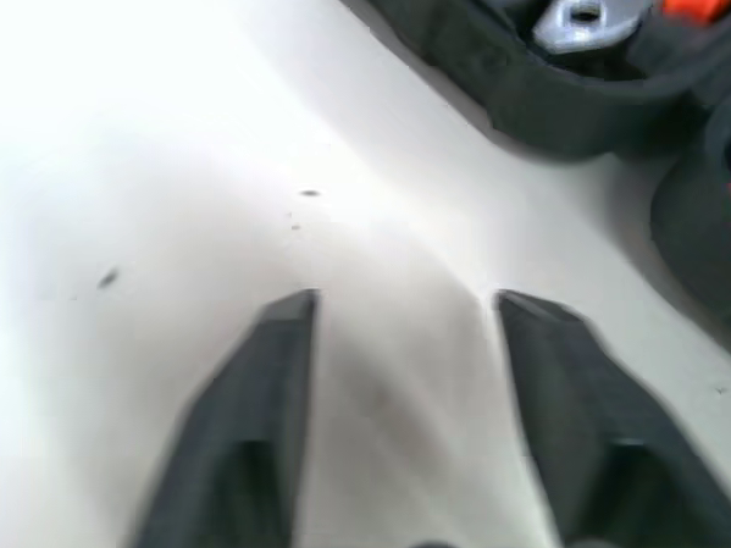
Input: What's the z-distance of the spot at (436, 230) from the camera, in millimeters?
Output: Approximately 123 millimeters.
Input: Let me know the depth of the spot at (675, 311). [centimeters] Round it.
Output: Close to 12 centimeters.
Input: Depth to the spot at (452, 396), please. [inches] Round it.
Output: Estimated at 4 inches.
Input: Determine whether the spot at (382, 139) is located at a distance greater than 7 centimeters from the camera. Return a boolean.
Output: True
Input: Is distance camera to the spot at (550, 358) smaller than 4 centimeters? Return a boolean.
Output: False
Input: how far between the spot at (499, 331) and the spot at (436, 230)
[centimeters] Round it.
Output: I get 3 centimeters.
